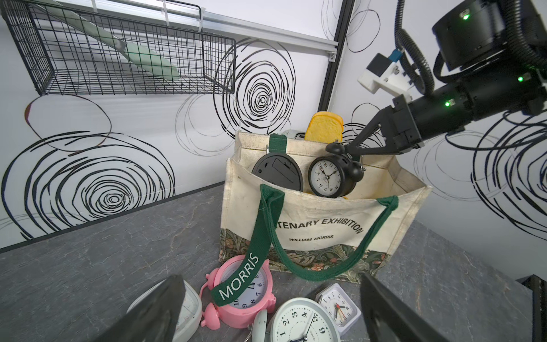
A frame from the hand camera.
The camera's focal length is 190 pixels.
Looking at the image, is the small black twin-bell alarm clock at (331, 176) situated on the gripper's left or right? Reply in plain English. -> Measured against the claw, the small black twin-bell alarm clock at (331, 176) lies right.
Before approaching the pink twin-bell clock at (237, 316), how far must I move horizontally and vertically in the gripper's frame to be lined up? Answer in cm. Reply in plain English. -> The sideways and vertical offset from the gripper's axis to the pink twin-bell clock at (237, 316) is 5 cm left and 24 cm down.
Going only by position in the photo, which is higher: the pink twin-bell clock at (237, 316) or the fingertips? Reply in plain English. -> The fingertips are higher in the photo.
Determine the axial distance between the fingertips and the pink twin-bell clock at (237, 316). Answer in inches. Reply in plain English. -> In the pointing direction, the distance still to close between the jaws and the pink twin-bell clock at (237, 316) is 4 in.
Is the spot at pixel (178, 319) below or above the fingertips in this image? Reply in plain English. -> In the image, the spot at pixel (178, 319) is below the fingertips.
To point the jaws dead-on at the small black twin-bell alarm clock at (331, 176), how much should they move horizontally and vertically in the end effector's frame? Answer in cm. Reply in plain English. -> The alignment correction needed for the small black twin-bell alarm clock at (331, 176) in the gripper frame is 11 cm right and 8 cm down.
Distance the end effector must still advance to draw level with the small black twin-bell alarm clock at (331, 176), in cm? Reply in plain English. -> In the pointing direction, the distance still to close between the jaws and the small black twin-bell alarm clock at (331, 176) is 25 cm.
